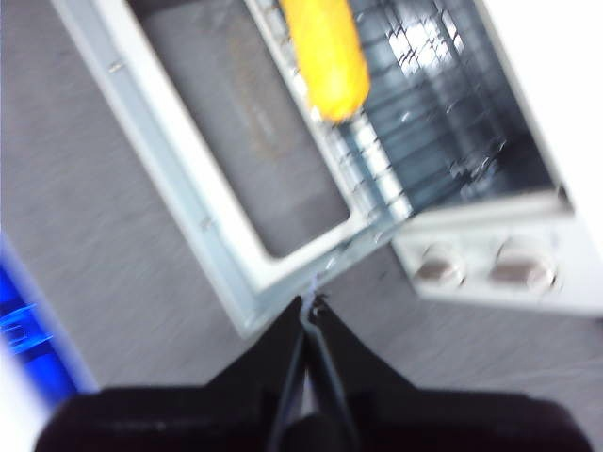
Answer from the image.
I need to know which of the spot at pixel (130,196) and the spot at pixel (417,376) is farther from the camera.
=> The spot at pixel (417,376).
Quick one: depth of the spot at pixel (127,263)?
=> 31.1 centimetres.
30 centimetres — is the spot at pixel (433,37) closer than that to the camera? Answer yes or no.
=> No.
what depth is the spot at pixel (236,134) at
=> 35.3 centimetres.
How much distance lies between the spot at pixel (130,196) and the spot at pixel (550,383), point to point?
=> 48.1 centimetres.
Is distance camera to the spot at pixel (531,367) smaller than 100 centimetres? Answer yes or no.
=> Yes.
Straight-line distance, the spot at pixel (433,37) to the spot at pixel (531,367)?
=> 36.8 centimetres.
